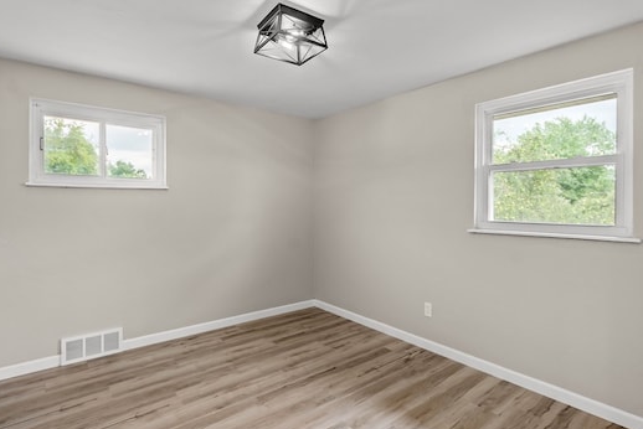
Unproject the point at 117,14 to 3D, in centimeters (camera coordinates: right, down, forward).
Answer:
(-117, -115, 204)

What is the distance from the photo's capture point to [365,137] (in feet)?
12.7

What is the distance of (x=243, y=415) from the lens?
7.55 ft

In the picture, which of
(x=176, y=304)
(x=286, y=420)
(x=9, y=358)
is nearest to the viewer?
(x=286, y=420)

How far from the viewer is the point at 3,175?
8.85 feet

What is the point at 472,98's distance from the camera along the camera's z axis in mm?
2919

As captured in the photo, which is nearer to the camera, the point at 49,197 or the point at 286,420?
the point at 286,420

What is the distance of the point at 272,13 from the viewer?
1970mm

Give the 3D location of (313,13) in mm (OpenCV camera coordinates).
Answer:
(-44, -1147, 2016)

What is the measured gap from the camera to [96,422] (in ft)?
7.33

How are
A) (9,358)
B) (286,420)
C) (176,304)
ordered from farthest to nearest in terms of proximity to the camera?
(176,304) > (9,358) > (286,420)

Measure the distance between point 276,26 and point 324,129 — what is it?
7.93ft

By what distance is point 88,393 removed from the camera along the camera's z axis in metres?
2.56

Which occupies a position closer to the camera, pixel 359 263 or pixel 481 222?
pixel 481 222

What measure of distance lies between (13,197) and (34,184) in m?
0.16

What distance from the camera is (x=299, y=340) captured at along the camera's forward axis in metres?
3.52

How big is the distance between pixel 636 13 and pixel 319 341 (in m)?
3.32

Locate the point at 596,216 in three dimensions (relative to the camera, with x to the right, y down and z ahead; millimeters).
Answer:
(1796, 10, 2331)

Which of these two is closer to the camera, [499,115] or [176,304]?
[499,115]

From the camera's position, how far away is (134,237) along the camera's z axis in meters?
3.30

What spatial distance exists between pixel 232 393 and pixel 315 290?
7.04 feet

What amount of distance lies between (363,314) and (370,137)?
1925mm

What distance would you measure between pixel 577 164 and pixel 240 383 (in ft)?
9.26
